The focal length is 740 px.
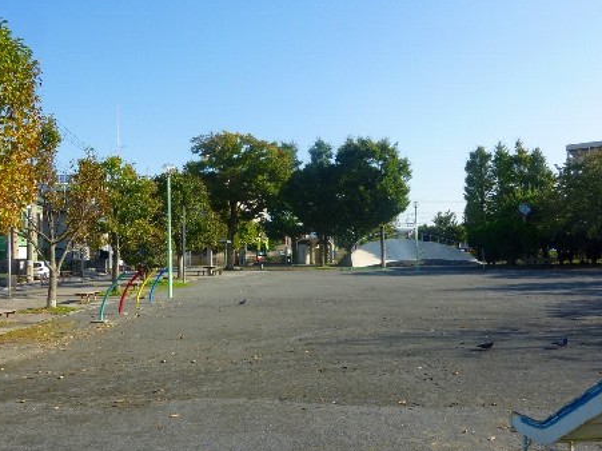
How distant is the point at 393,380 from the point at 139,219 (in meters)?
28.3

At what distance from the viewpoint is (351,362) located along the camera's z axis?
12.0m

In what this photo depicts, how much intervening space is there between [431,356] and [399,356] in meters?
0.53

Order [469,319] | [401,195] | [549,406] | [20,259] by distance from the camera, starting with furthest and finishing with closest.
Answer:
[401,195] → [20,259] → [469,319] → [549,406]

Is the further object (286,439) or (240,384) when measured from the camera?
(240,384)

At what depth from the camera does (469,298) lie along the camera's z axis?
26669 mm

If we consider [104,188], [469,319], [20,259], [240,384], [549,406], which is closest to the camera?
[549,406]

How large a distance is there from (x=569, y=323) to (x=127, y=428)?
12244 mm

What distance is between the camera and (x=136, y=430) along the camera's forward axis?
7771 millimetres

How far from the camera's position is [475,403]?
8.75 metres

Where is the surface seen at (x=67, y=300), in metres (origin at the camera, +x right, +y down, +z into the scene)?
(-9.65, 3.12, 30.27)

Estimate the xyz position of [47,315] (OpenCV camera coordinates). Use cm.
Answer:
(-804, 286, 2321)

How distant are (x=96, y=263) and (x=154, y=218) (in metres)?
33.8

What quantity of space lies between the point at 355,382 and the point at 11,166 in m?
9.47

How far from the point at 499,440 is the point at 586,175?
160 feet

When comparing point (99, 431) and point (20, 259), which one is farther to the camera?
point (20, 259)

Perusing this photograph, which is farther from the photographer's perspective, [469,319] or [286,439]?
[469,319]

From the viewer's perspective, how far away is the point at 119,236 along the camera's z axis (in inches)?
1408

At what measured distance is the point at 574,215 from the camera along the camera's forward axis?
52.0 m

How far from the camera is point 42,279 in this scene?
2103 inches

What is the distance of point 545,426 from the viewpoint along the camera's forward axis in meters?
5.86

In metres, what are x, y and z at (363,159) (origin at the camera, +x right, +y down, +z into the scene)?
(6.25, -6.60, 74.08)

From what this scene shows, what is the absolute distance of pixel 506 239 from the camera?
208 feet
